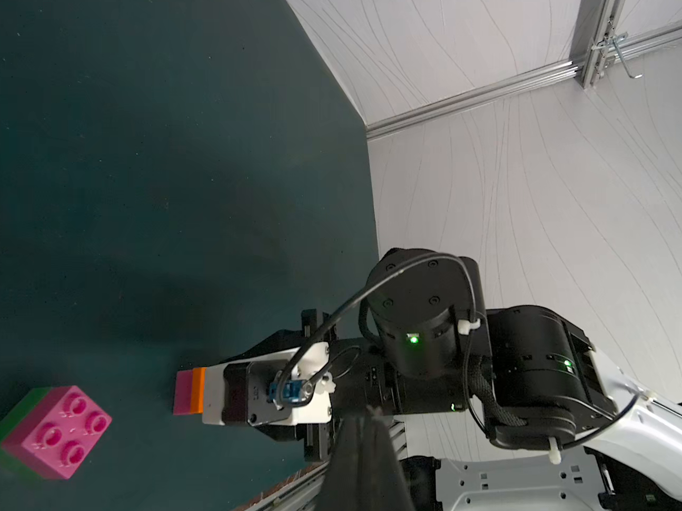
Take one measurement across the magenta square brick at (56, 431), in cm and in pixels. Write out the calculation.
Actual size ≈ 3.5 cm
Opposite edges: (31, 411), (86, 456)
Size in the image = √((86 - 31)² + (456 - 411)²) = 71 px
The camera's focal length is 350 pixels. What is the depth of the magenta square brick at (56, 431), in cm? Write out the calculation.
Distance from the camera = focal length × actual size / size in the image = 350 × 3.5 / 71 = 17.3 cm
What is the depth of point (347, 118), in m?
0.87
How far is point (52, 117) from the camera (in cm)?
24.3
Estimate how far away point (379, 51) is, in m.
0.80
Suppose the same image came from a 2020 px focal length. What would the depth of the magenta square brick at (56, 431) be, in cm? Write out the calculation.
Distance from the camera = focal length × actual size / size in the image = 2020 × 3.5 / 71 = 99.6 cm
